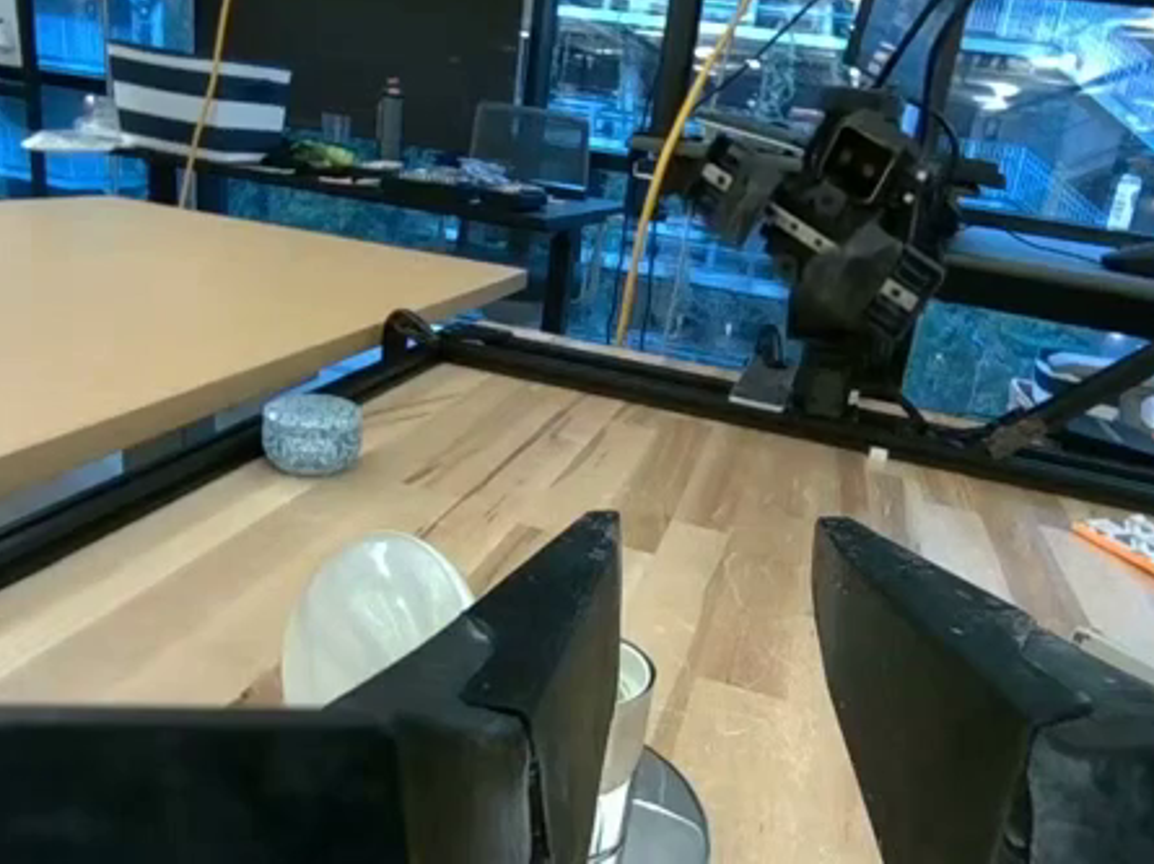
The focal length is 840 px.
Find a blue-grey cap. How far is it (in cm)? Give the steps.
Pixel: (315, 437)
Edges: (260, 434), (361, 434)
Size in pixels = 361 − 260 = 101 px
Physical size ≈ 6.2 cm
Depth = focal length × physical size / size in pixels = 840 × 6.2 / 101 = 51.6 cm
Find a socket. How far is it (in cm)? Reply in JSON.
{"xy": [667, 808], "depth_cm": 31.4}
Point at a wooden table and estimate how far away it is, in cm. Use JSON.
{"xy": [872, 491], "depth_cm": 65.4}
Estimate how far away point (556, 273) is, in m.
2.726
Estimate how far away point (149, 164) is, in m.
2.528
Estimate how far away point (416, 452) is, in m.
0.605
